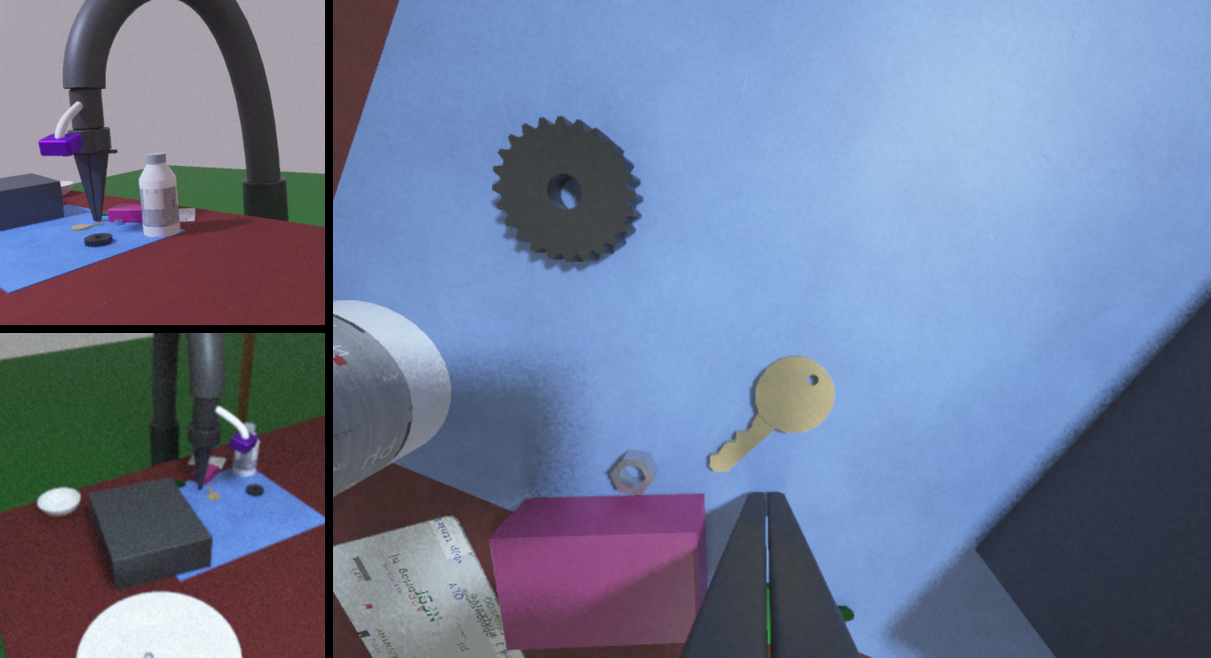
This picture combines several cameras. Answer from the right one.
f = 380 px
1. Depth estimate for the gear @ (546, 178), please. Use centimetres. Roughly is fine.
11 centimetres
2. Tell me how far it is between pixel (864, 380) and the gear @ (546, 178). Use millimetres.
118 millimetres
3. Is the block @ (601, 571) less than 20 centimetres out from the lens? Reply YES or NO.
YES
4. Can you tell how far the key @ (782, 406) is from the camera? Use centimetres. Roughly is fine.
13 centimetres
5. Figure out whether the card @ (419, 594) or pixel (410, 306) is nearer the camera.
pixel (410, 306)
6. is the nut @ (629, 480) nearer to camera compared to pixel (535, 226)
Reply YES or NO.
NO
